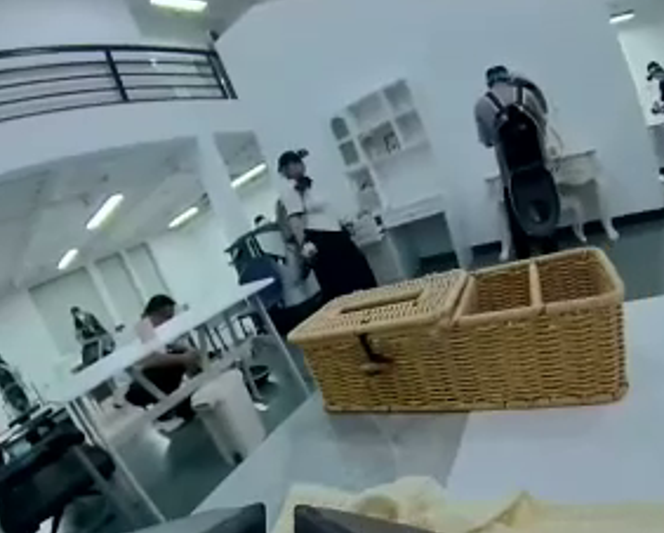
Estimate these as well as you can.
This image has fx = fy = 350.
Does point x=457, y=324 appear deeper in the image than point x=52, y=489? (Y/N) N
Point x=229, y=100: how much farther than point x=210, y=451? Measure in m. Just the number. 2.60
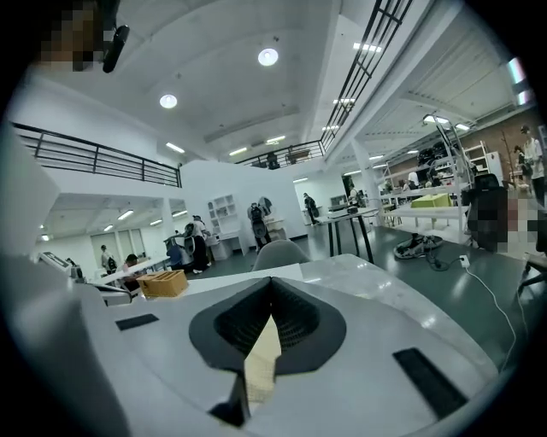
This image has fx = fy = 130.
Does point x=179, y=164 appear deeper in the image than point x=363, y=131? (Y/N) Y
